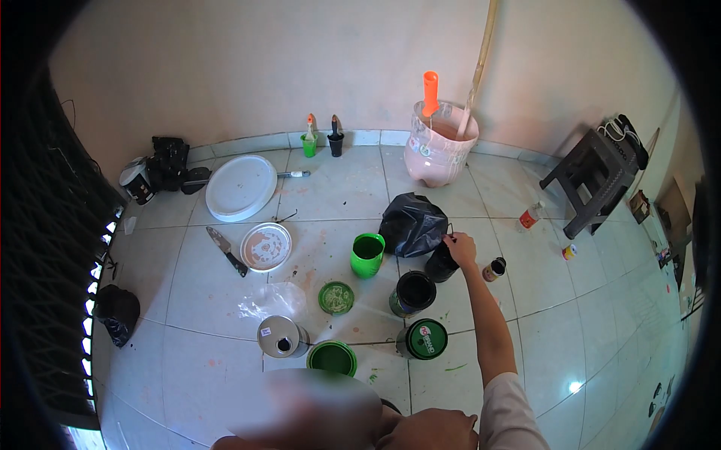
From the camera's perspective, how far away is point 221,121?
81.9 centimetres

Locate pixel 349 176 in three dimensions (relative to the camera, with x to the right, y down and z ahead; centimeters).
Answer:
(-3.3, -21.9, 88.1)

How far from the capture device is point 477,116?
789 millimetres

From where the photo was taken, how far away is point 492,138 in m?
0.864

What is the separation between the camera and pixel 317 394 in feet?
1.447

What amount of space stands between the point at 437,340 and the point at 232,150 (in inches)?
43.37

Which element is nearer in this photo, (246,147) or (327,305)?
(327,305)

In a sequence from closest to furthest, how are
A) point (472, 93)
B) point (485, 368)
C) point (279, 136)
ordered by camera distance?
point (485, 368), point (472, 93), point (279, 136)

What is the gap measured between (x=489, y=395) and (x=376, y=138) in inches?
37.89

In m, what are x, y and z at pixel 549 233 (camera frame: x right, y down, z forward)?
(0.859, -0.001, 0.771)

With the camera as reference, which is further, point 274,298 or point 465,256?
point 274,298

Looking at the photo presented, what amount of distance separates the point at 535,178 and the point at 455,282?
32.02 inches

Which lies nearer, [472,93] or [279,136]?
[472,93]

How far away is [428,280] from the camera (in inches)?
21.14

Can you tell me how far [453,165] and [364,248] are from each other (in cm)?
44.4

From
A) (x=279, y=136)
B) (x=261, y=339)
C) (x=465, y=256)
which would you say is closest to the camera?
(x=261, y=339)

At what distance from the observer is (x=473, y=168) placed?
3.068ft

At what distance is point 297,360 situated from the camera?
53.9cm

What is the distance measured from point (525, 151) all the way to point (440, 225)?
0.837 metres

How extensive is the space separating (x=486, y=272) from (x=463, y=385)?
1.183ft

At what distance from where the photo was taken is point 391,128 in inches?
34.96

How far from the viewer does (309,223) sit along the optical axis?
75.9 centimetres

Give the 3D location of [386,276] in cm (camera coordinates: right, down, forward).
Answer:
(8.4, 13.1, 68.1)
